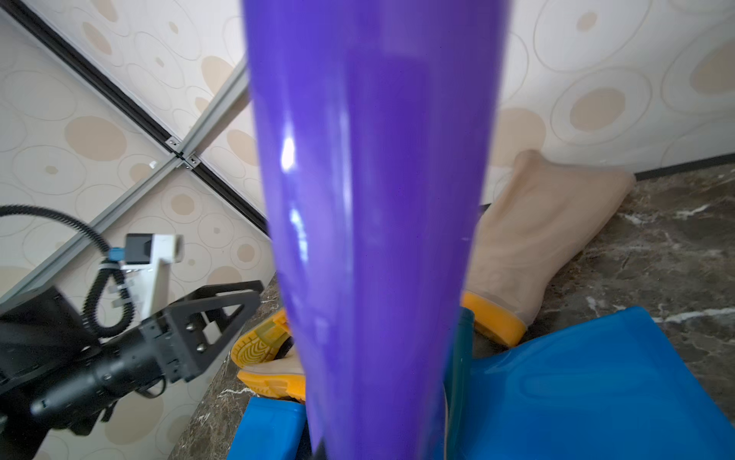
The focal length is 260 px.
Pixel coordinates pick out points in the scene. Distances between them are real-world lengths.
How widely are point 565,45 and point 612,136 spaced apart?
0.491ft

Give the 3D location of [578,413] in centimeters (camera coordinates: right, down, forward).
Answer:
(19.2, 15.6, 23.2)

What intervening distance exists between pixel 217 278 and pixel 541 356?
0.823 meters

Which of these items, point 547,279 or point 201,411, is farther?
point 547,279

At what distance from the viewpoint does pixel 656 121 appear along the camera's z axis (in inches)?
13.38

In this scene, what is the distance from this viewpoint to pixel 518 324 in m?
0.303

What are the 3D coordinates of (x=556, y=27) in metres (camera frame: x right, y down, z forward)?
(0.230, -0.226, 0.309)

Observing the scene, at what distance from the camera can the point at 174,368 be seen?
0.245 metres

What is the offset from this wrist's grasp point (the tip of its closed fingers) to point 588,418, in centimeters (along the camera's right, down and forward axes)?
(19.6, 10.6, 13.2)

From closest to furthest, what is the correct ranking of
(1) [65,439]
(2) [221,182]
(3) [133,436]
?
(1) [65,439], (3) [133,436], (2) [221,182]

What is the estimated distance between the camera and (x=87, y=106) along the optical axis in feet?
2.037

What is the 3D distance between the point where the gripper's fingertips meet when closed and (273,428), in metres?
0.446

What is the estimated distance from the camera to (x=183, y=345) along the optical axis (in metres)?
0.233

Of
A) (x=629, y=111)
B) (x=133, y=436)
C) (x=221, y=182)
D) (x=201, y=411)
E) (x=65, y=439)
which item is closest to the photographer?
(x=201, y=411)

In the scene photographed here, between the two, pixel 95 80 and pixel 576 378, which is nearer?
pixel 576 378

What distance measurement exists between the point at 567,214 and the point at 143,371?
52.8 cm

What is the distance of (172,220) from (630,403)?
93.3 cm

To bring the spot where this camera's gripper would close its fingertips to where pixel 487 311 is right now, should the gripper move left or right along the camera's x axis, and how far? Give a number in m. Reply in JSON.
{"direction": "right", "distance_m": 0.150}

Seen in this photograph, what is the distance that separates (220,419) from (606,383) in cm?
31.6

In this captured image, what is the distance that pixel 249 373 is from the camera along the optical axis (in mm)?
473

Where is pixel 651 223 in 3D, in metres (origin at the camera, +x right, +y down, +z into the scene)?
(0.355, -0.006, 0.318)

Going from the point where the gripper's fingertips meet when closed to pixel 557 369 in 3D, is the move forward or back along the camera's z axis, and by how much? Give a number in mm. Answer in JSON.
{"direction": "forward", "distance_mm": 165}

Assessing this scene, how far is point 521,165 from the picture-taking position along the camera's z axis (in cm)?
41.6

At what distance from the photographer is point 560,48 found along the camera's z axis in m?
0.322

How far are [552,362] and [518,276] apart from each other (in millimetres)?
95

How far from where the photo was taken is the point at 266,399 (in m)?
0.478

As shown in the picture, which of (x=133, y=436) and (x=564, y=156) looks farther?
(x=133, y=436)
